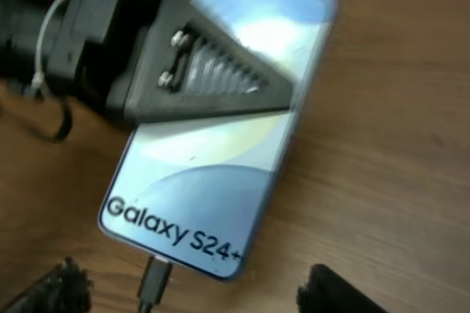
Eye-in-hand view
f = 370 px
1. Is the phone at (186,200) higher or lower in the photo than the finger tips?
The phone at (186,200) is higher in the photo.
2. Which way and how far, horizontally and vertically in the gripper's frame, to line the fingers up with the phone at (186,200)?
You'd move 0.8 cm left and 2.9 cm down.
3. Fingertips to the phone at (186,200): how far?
The phone at (186,200) is 8.9 cm away.
